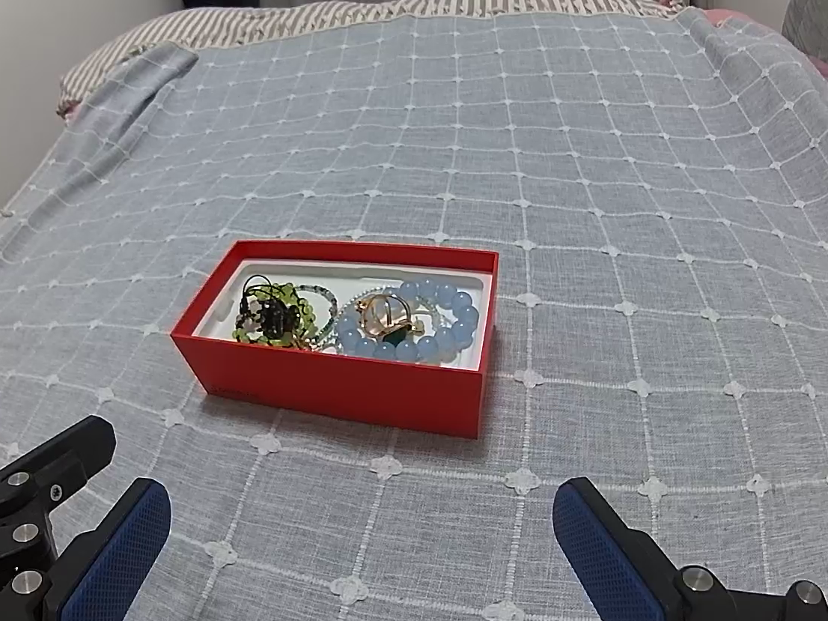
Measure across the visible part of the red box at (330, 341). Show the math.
Physical size ≈ 11.2 cm
Endpoints: (320, 414), (346, 241)
Size in the image = sqrt((346 - 320)^2 + (414 - 241)^2) = 175 px
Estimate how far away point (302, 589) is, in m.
0.199
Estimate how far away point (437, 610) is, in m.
0.182
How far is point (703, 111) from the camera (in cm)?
45.0
